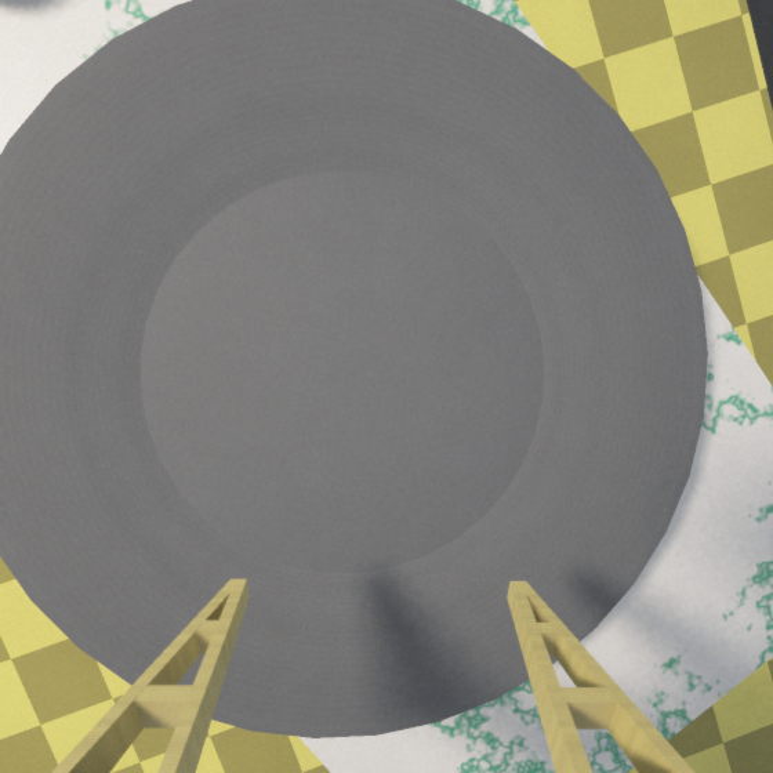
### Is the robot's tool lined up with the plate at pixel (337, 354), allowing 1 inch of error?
No.

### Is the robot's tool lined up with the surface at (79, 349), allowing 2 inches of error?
No.

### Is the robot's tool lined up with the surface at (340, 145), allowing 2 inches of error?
No.

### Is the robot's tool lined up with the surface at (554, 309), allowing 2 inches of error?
No.

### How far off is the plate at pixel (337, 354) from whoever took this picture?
Approximately 7 inches.

